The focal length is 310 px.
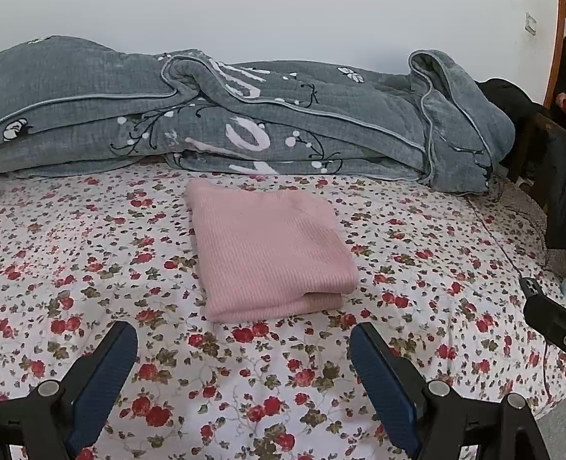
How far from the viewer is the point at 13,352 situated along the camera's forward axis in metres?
0.228

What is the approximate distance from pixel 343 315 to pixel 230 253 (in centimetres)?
15.9

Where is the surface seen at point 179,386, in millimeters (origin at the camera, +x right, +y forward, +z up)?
(-99, 261, -156)

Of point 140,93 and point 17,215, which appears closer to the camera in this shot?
point 17,215

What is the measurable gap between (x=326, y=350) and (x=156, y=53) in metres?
0.873

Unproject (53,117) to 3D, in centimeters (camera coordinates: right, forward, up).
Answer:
(-44.5, 44.9, 23.4)

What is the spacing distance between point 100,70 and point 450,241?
798 mm

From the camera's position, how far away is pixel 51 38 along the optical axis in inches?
19.38

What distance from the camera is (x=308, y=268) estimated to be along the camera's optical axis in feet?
1.147

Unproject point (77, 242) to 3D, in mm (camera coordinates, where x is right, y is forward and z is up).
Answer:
(-315, 394, -16)

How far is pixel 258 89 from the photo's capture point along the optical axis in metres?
0.671

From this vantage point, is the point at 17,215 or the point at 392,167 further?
the point at 392,167

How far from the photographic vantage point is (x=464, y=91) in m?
0.647

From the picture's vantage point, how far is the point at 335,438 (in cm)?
25.6

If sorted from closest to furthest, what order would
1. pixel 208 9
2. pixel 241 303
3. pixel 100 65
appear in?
pixel 241 303 → pixel 100 65 → pixel 208 9

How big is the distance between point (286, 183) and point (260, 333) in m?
0.370

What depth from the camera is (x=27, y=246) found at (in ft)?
1.204

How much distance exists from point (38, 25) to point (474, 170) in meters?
1.318

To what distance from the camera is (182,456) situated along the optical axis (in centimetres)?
21.8

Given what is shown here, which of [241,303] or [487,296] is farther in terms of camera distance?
[487,296]

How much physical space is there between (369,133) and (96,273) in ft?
1.957

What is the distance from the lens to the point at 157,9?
652mm

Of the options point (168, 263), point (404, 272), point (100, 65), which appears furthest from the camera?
point (100, 65)
